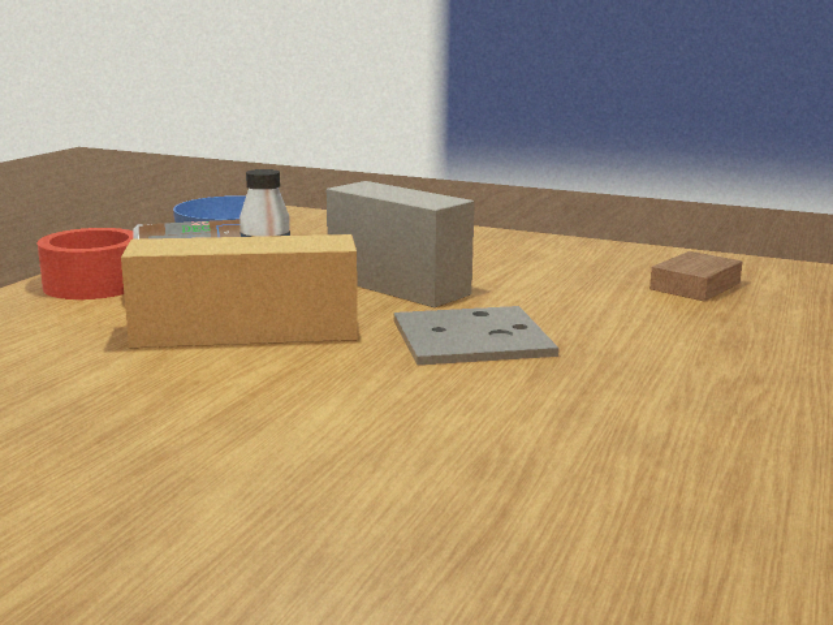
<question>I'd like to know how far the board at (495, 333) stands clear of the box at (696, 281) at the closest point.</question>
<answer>around 164 millimetres</answer>
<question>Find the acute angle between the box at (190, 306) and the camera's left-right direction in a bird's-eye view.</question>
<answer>around 8°</answer>
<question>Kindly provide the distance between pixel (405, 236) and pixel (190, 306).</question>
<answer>around 225 millimetres</answer>
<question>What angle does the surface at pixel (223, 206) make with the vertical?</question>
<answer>around 5°</answer>
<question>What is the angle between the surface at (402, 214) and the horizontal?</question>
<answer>around 90°</answer>
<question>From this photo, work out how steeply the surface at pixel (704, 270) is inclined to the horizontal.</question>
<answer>around 1°</answer>
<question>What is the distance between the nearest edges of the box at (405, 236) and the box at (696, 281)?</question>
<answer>around 185 millimetres</answer>
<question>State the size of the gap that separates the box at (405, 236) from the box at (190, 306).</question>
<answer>around 76 millimetres</answer>
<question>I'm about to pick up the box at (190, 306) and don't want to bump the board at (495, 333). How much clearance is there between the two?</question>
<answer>around 37 millimetres</answer>
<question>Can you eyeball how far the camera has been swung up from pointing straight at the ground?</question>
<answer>around 72°</answer>
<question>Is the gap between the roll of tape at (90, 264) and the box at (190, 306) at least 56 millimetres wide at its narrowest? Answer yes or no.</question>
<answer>yes</answer>
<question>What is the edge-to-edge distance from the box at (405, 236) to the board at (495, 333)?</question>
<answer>around 30 millimetres</answer>
